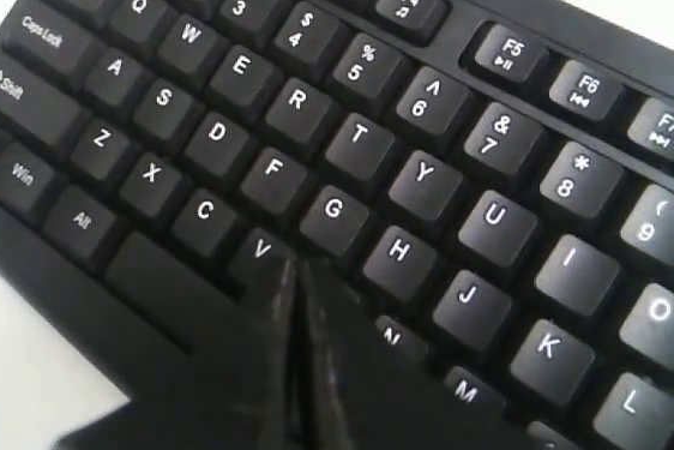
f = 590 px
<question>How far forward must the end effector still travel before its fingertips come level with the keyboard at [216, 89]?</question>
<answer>Around 5.9 cm to go.</answer>
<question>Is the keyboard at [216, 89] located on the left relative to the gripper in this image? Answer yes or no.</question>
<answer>yes</answer>
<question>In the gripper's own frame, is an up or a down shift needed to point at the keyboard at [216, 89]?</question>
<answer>Shift up.</answer>
